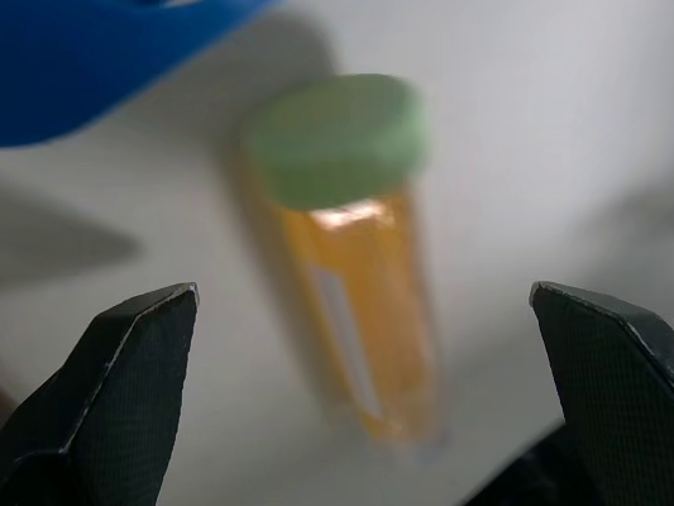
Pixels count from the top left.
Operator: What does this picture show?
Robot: A yellow-orange tube with a green cap lies on a pale surface between two dark gripper fingers, with part of a blue object in the top left corner.
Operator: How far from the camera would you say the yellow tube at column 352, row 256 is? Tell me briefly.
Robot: Roughly 0.112 m.
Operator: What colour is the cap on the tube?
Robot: Green
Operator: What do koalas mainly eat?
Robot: Koalas mainly eat eucalyptus leaves.
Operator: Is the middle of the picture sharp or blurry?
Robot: Blurry
